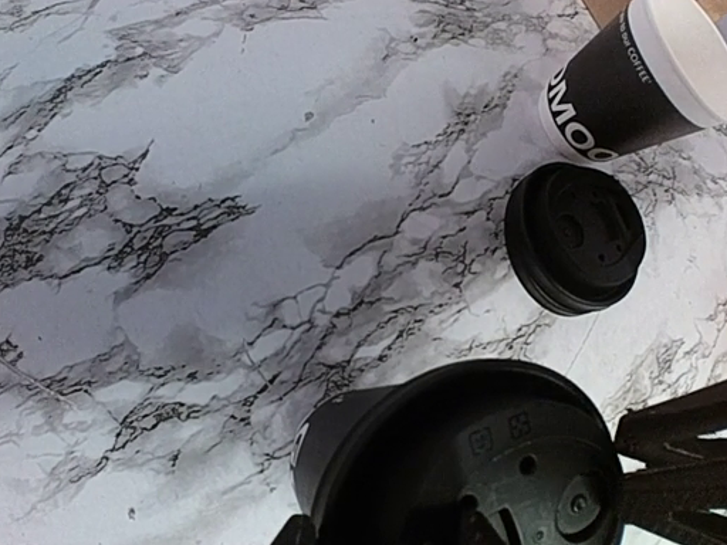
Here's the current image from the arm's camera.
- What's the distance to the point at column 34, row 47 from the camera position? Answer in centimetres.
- 18.6 centimetres
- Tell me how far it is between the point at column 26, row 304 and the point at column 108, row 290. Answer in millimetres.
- 39 millimetres
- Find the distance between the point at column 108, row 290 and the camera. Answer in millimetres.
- 184 millimetres
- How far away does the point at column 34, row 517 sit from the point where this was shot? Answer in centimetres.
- 15.4 centimetres
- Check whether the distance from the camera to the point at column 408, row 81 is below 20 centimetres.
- no
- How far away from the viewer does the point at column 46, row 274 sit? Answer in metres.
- 0.175 metres
